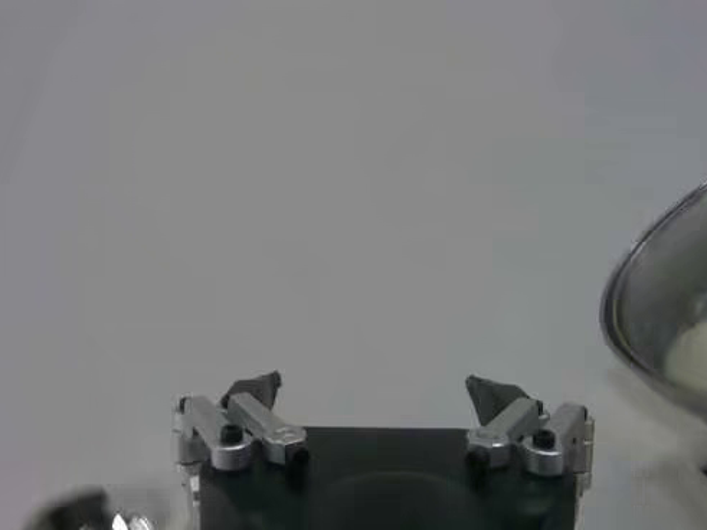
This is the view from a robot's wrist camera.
Estimate the distance between the camera and the surface at <200, 160>. A rough figure will do. ~0.56 meters
What's the camera depth reading for the surface at <703, 215>? A rough figure will do. ~0.34 meters
How much distance lies between the surface at <703, 215> and the surface at <350, 154>, point to point? A rough figure will do. ~0.34 meters
